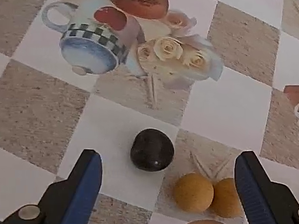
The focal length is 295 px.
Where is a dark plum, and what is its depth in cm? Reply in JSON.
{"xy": [152, 149], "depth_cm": 17.6}
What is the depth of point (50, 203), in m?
0.081
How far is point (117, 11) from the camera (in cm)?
23.3
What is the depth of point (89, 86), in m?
0.204
